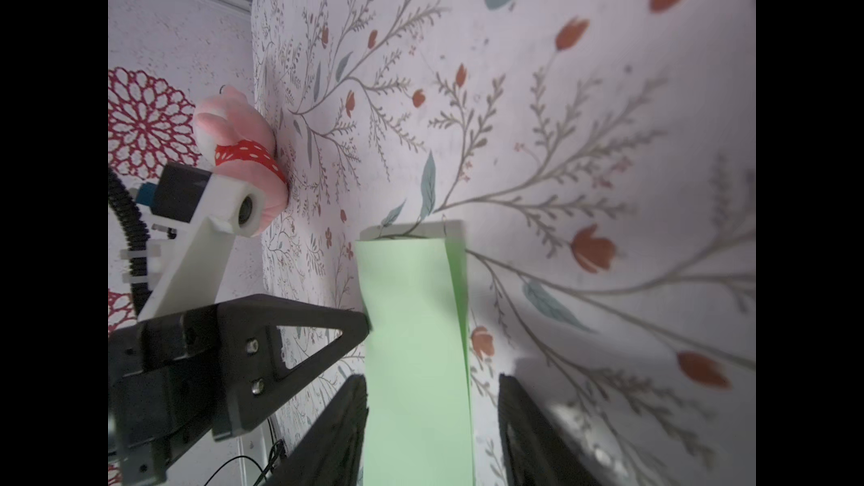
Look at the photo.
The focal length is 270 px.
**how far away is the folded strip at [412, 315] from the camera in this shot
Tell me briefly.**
5.6in from the camera.

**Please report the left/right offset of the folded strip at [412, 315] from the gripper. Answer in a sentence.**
My estimate is 0.4in to the left.

